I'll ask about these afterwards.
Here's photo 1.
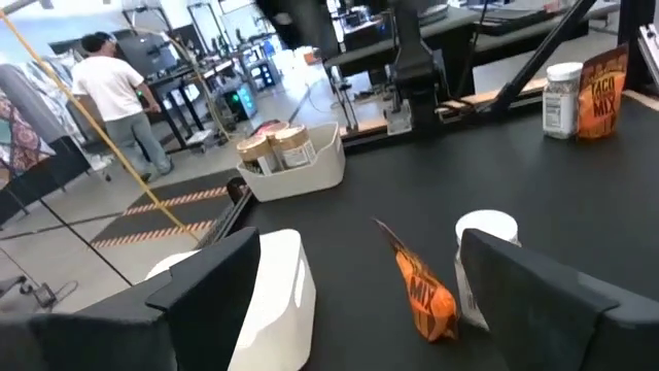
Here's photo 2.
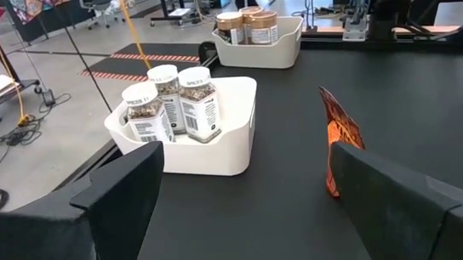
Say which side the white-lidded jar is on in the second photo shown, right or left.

left

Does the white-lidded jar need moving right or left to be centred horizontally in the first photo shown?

left

